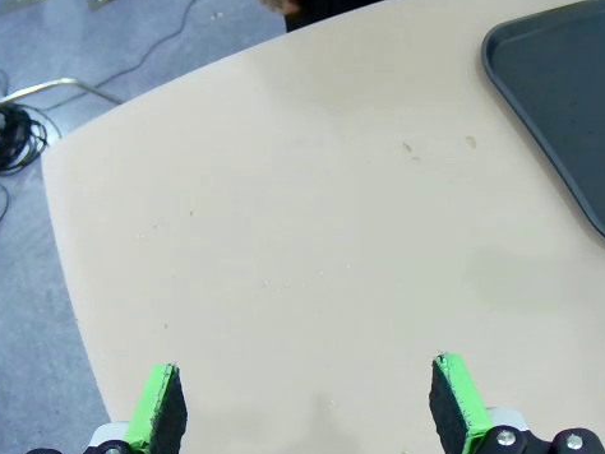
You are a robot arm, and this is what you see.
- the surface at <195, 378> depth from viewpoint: 34.5 centimeters
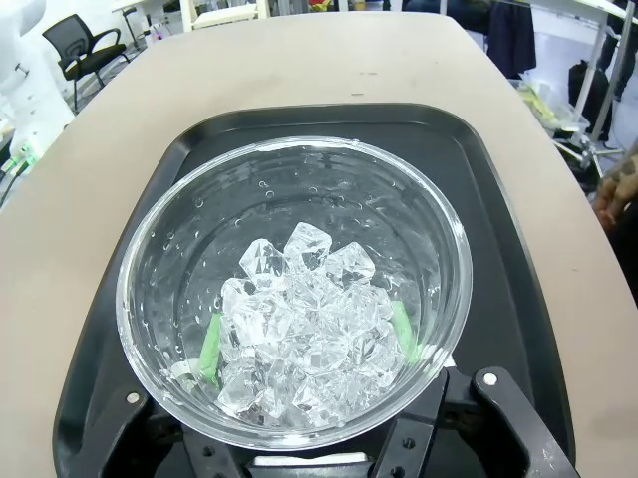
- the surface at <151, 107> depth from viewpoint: 39.9 centimeters
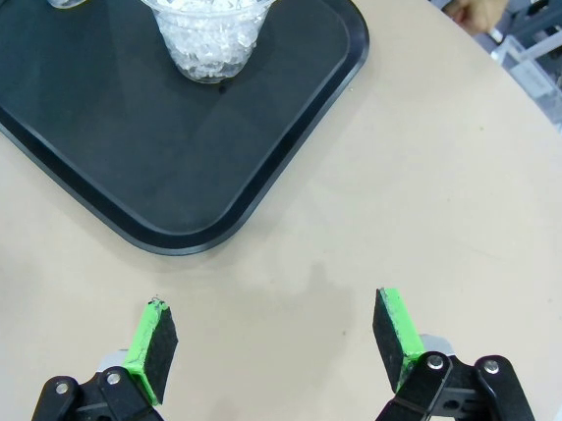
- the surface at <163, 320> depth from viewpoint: 12.9 centimeters
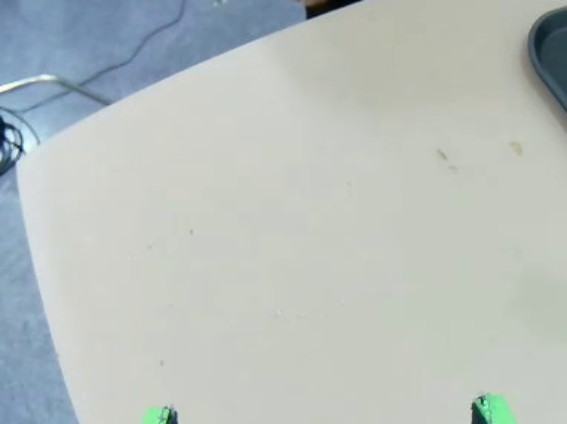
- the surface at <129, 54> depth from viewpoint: 167.1 centimeters
